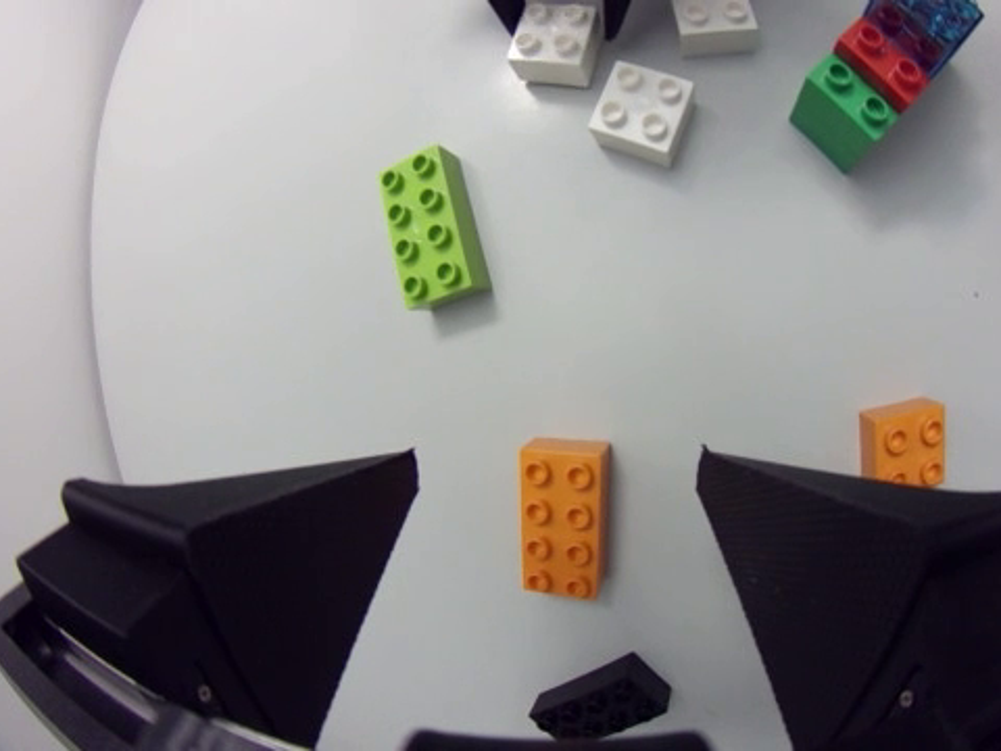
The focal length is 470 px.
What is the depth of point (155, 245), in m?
0.28
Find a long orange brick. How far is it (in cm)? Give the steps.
Location: (566, 518)
Opposite edges: (519, 517), (605, 520)
Size in the image = √((605 − 519)² + (520 − 517)²) = 86 px
True size ≈ 3.2 cm
Depth = focal length × true size ÷ size in the image = 470 × 3.2 ÷ 86 = 17.5 cm
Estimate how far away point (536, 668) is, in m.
0.20
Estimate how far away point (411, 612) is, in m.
0.22
